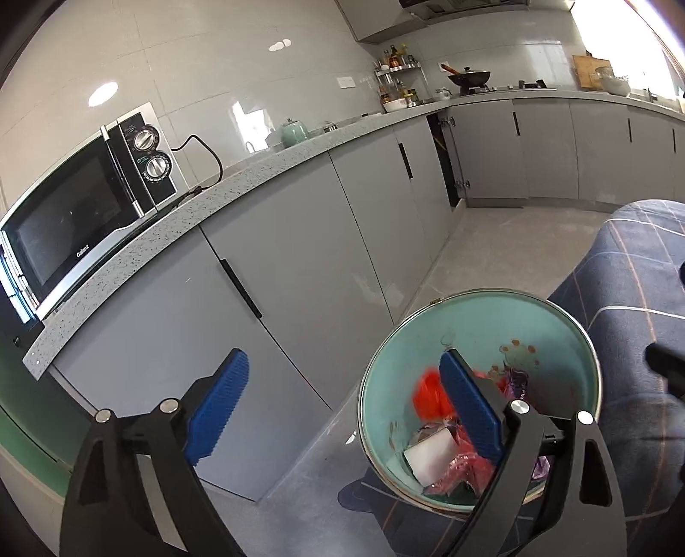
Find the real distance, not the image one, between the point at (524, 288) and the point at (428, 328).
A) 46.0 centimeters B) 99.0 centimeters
B)
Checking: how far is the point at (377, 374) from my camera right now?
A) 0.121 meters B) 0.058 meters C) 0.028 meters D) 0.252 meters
D)
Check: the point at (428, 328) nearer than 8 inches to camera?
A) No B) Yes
A)
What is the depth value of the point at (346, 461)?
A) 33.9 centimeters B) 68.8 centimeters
B)
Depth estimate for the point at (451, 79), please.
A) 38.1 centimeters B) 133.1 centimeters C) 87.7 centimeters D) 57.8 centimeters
B)
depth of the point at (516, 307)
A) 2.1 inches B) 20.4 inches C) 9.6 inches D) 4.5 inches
C)
